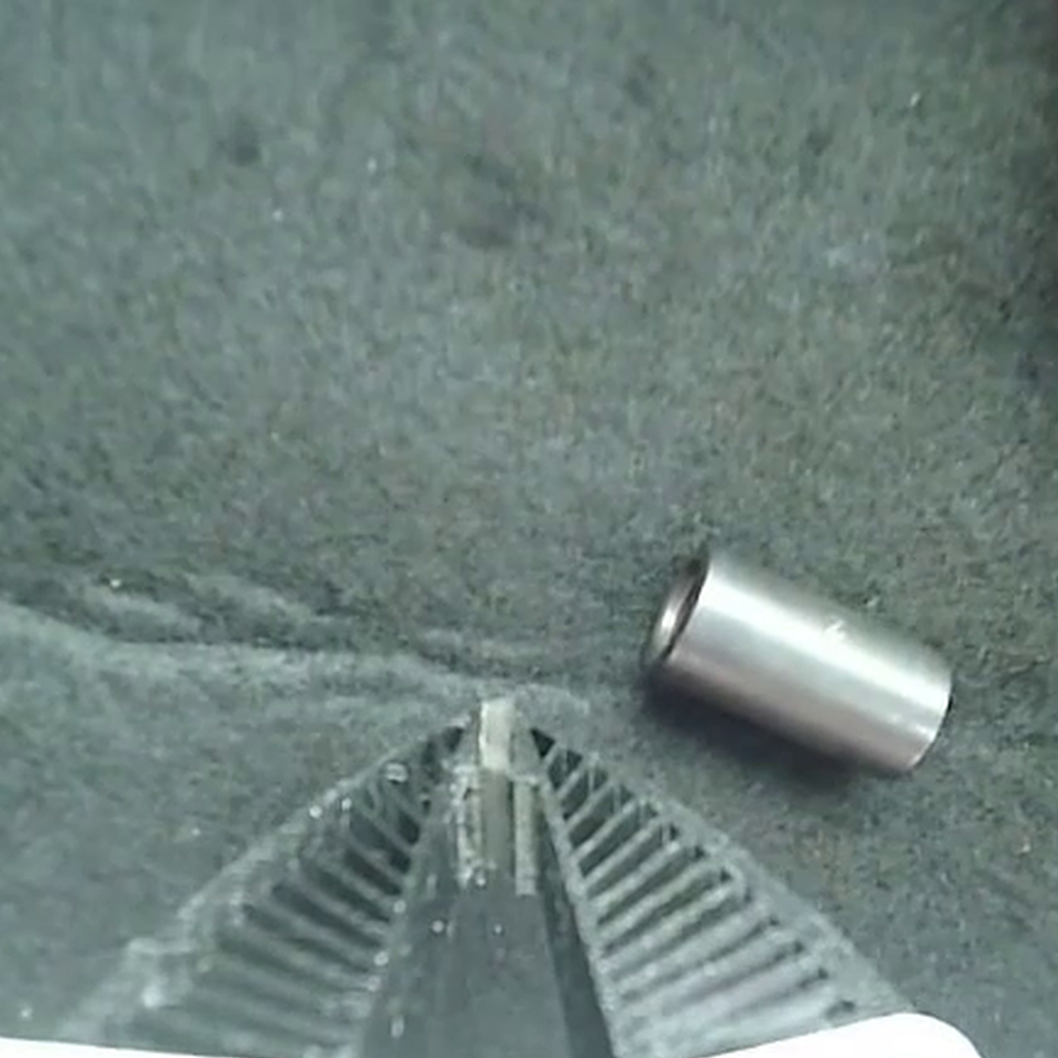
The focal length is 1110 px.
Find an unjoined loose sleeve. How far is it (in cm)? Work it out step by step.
Location: (800, 660)
Edge pixels: (663, 604), (940, 727)
Apparent size = √((940 − 663)² + (727 − 604)²) = 303 px
Physical size ≈ 3.5 cm
Depth = focal length × physical size ÷ apparent size = 1110 × 3.5 ÷ 303 = 12.8 cm
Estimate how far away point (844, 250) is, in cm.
14.4
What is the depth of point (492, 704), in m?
0.130
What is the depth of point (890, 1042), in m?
0.081
